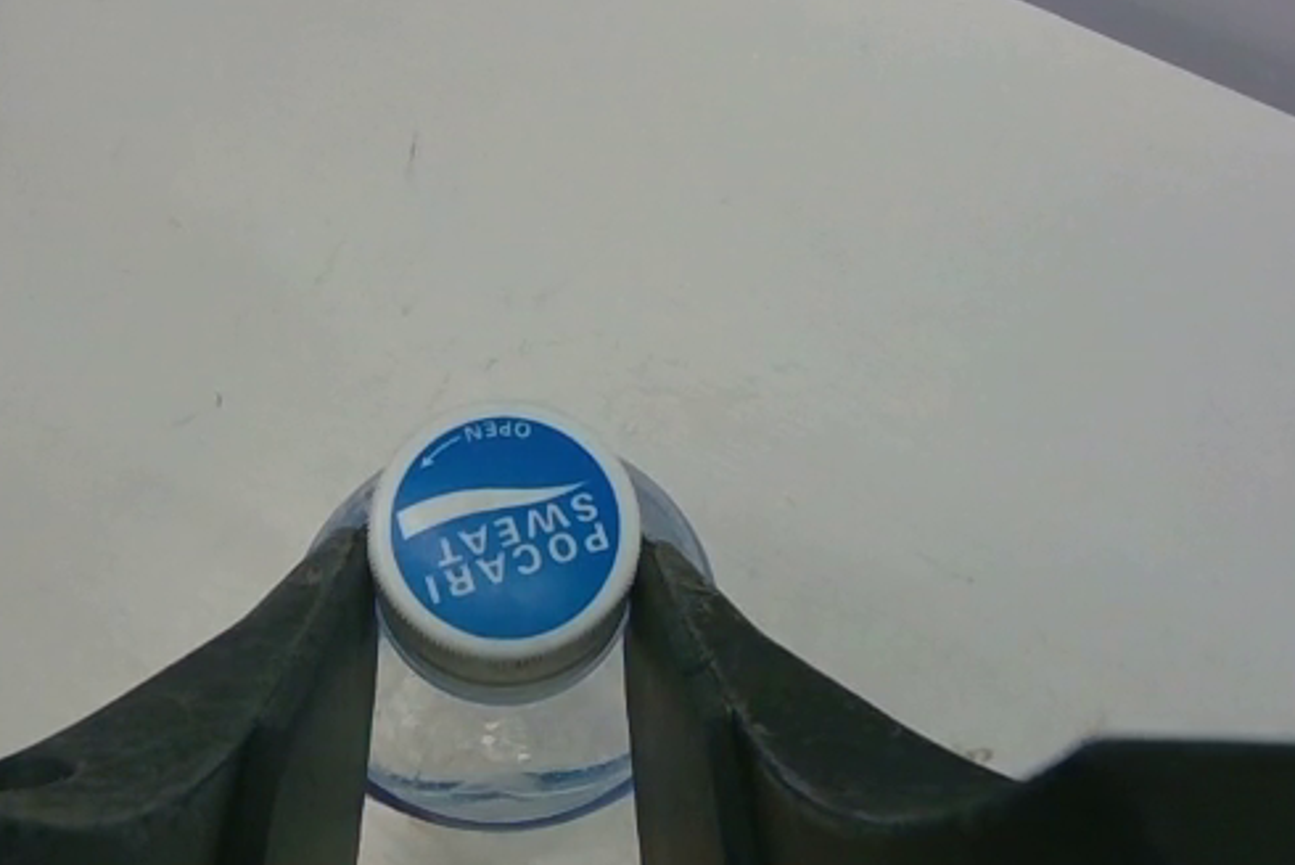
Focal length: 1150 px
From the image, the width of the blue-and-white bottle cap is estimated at 0.03 m.
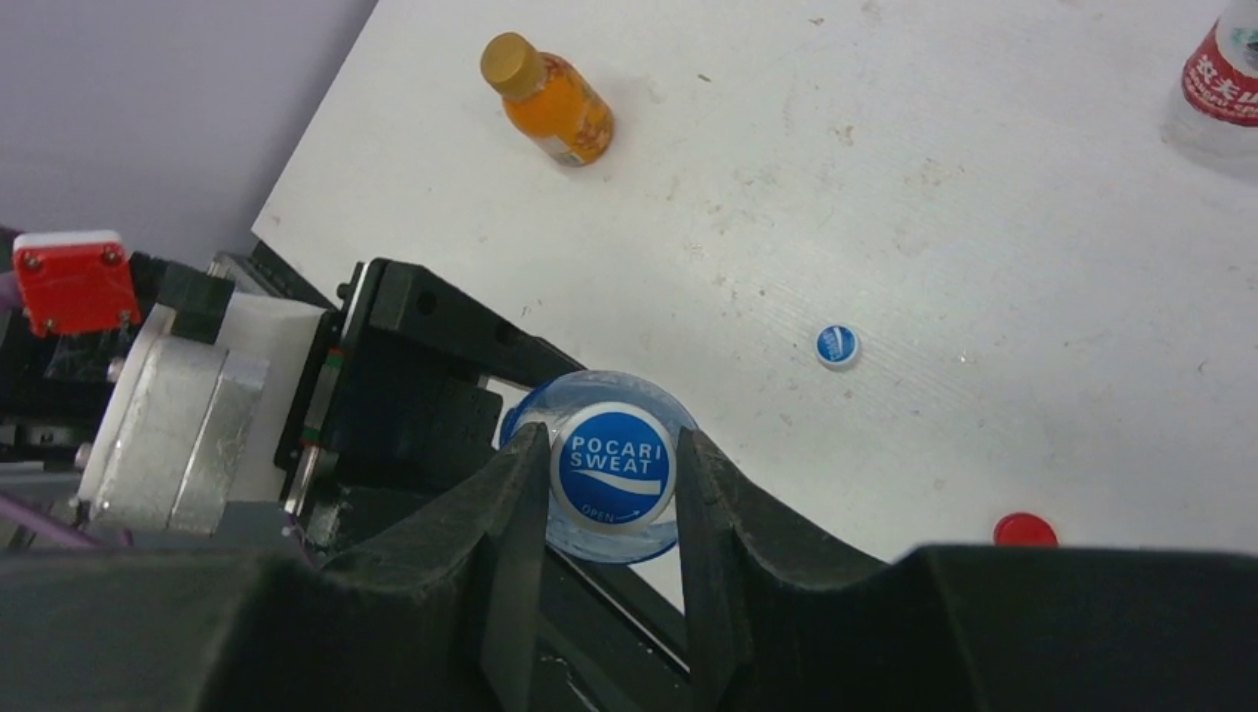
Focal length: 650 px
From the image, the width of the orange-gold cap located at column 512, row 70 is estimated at 0.04 m.
